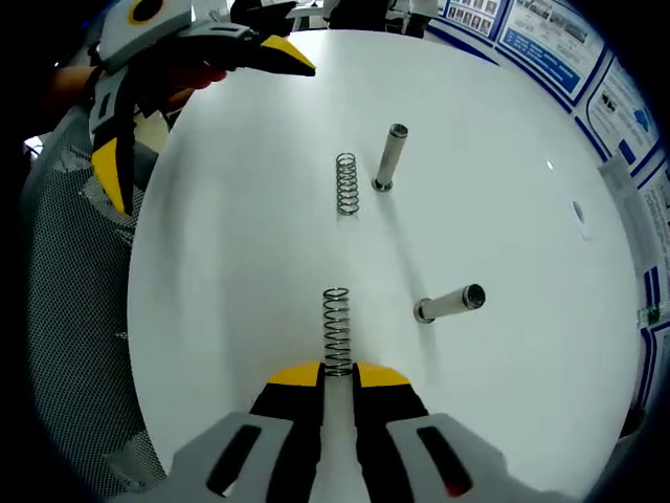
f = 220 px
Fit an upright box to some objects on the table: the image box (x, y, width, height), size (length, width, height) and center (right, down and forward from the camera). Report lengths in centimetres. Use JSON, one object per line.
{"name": "metal cylindrical pin", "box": [414, 284, 72, 39], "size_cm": [1.3, 1.2, 5.8], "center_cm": [5.7, 2.9, 10.5]}
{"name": "metal cylindrical pin", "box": [372, 124, 36, 68], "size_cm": [1.3, 1.1, 5.7], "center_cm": [3.7, -6.1, 13.9]}

